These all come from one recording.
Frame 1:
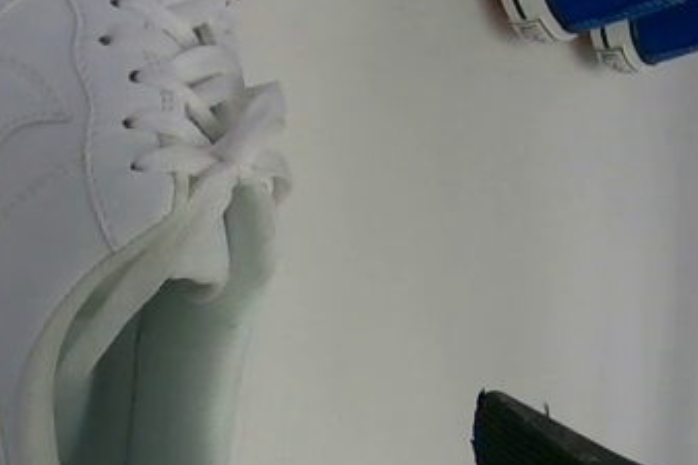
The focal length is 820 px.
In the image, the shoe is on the left.
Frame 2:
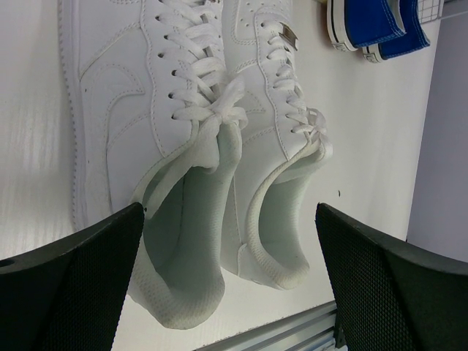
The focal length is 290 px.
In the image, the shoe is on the left.
